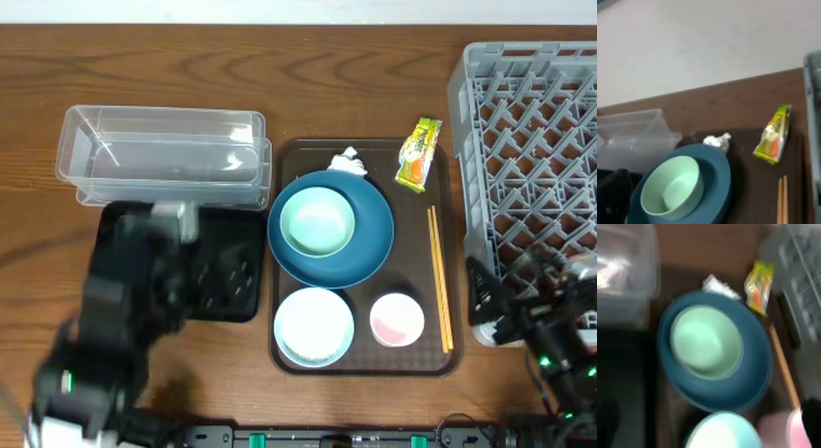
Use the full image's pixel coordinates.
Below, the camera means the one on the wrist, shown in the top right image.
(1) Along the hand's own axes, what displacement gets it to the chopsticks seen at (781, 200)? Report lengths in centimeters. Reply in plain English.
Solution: Using the gripper's own axes, the move from the fingertips to the chopsticks seen at (781, 200) is 8.4 cm to the right, 18.4 cm down and 15.5 cm forward.
